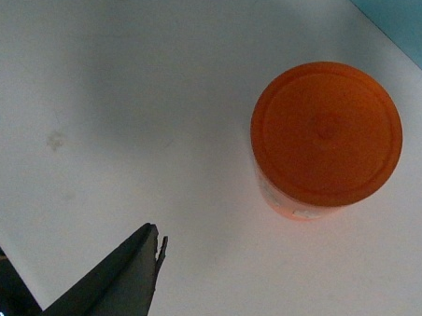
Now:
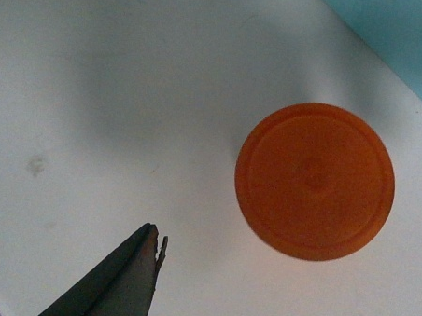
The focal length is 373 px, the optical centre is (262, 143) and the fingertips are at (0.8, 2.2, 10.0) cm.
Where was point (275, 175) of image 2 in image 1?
[289, 128]
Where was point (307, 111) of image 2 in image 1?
[320, 69]
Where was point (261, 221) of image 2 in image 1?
[277, 171]
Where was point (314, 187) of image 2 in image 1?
[326, 139]
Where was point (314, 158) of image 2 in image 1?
[326, 111]
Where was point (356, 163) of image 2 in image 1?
[364, 116]
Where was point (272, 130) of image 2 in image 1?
[285, 85]
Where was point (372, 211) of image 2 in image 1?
[380, 159]
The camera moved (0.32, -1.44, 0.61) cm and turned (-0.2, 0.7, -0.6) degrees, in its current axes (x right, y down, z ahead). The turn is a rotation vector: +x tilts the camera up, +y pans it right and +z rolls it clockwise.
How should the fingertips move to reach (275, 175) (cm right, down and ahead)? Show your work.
In image 1: (289, 128)
Lens distortion: small
Corrected for the turn = (289, 128) rotated by (0.2, -0.7, 0.6) degrees = (285, 127)
Disparity in y = 127 - 175 = -48 px
Pixels from centre = 127 - 143 = -16 px
Depth = (focal length × move down - pixels from centre × move ahead) / disparity = (373 × (-1.44) - (-16) × 0.61) / (-48) = (-537.12 - (-9.76)) / (-48) = -527.36 / (-48) = 11.0 cm
Right of the camera = (x - centre x) × depth / focal length = (275 - 262) × 11.0 / 373 = 0.4 cm
Down from the camera = (y - centre y) × depth / focal length = (175 - 143) × 11.0 / 373 = 0.9 cm
Offset = (right, down, depth) - fingertips = (0.4, 0.9, 11.0) - (0.8, 2.2, 10.0) = (-0.4, -1.3, 1.0) cm
Between the fingers? maybe
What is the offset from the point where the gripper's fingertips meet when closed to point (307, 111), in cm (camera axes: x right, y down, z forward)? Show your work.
In image 1: (320, 69)
Lens distortion: small
Corrected for the turn = (320, 69) rotated by (0.2, -0.7, 0.6) degrees = (316, 68)
Disparity in y = 68 - 111 = -43 px
Pixels from centre = 68 - 143 = -75 px
Depth = (focal length × move down - pixels from centre × move ahead) / disparity = (373 × (-1.44) - (-75) × 0.61) / (-43) = (-537.12 - (-45.75)) / (-43) = -491.37 / (-43) = 11.4 cm
Right of the camera = (x - centre x) × depth / focal length = (307 - 262) × 11.4 / 373 = 1.4 cm
Down from the camera = (y - centre y) × depth / focal length = (111 - 143) × 11.4 / 373 = -1.0 cm
Offset = (right, down, depth) - fingertips = (1.4, -1.0, 11.4) - (0.8, 2.2, 10.0) = (0.6, -3.2, 1.4) cm
Between the fingers? no
